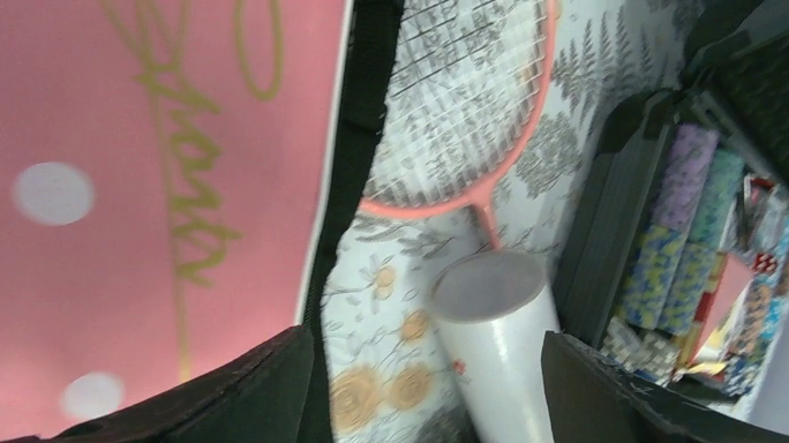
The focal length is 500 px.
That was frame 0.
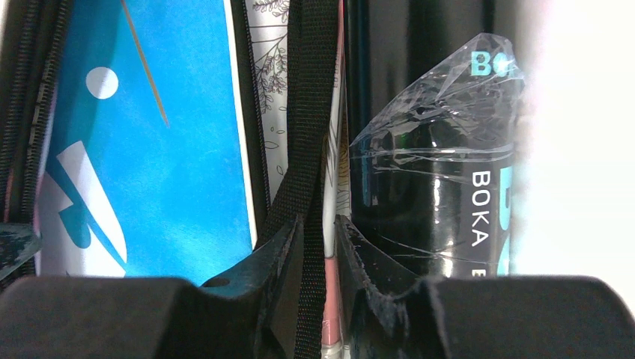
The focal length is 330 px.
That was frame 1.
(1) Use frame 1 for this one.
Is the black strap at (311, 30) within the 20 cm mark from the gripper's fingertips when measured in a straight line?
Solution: Yes
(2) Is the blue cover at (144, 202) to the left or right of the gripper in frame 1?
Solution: Left
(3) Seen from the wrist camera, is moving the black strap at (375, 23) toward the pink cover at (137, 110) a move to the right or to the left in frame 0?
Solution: Left
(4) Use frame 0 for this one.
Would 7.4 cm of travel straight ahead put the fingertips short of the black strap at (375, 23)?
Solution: Yes
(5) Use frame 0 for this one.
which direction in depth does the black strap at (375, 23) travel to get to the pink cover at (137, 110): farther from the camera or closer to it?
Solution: Closer
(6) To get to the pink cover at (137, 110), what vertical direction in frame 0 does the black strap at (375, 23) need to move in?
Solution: Down
